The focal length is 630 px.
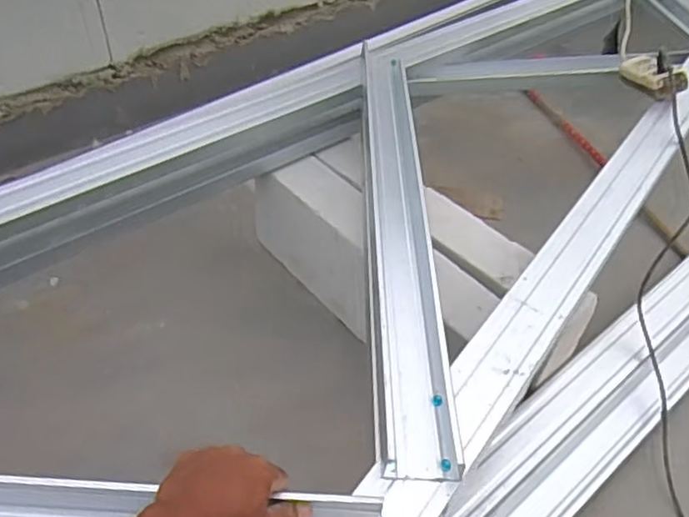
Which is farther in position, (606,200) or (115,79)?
(115,79)

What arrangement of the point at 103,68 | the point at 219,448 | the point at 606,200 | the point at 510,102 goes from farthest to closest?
the point at 510,102 > the point at 103,68 > the point at 606,200 > the point at 219,448

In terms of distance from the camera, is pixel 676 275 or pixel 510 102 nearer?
pixel 676 275

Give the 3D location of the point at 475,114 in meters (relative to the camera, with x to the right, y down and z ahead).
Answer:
(0.334, -0.368, 1.624)

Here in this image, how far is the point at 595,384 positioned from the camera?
39.94 inches

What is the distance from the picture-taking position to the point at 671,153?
1045mm

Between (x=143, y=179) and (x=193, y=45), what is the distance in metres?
0.574

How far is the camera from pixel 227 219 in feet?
4.268

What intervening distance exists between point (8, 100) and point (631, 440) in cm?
130.0

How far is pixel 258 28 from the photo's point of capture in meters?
1.568

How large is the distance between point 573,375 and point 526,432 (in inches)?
5.73

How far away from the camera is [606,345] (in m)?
1.062

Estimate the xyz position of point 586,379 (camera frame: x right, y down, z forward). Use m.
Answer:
(0.383, 0.193, 1.016)

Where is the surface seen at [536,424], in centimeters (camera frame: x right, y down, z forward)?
(28.2, 24.4, 94.1)

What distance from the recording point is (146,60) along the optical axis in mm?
1406

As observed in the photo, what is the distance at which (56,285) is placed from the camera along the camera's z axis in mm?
1144

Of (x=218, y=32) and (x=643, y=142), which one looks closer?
(x=643, y=142)

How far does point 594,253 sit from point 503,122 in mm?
830

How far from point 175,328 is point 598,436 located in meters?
0.709

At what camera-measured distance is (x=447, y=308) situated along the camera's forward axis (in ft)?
2.987

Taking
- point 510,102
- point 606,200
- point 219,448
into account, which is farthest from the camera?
point 510,102

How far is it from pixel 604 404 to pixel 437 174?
2.173 ft

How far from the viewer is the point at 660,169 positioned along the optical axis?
1.019 m
